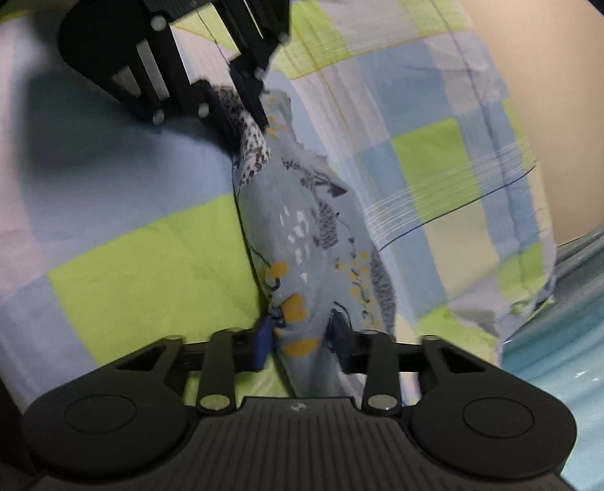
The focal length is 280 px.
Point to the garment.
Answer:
(313, 234)

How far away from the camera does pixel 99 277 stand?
0.315 ft

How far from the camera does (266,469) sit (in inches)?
1.47

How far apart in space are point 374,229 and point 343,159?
0.138 metres

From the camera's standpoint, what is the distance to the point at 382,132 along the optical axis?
1.510ft

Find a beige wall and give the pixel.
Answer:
(547,113)

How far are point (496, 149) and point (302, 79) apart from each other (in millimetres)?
402

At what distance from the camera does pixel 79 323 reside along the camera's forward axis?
83mm

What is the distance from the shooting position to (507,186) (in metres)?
0.457

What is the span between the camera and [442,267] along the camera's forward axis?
1.713 ft

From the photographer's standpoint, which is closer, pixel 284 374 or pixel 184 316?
pixel 184 316

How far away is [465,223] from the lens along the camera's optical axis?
49.4cm

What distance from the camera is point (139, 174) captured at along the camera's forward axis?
4.97 inches

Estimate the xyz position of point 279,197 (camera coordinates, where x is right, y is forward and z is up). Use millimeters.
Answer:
(-12, 178, 36)

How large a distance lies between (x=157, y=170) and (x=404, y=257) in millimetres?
481

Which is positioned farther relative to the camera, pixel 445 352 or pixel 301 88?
pixel 301 88

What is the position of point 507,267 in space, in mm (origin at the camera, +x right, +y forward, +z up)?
(457, 498, -30)

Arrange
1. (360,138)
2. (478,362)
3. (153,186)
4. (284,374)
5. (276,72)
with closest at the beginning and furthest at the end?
(478,362) < (153,186) < (284,374) < (276,72) < (360,138)

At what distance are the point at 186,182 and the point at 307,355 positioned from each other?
12.4 centimetres
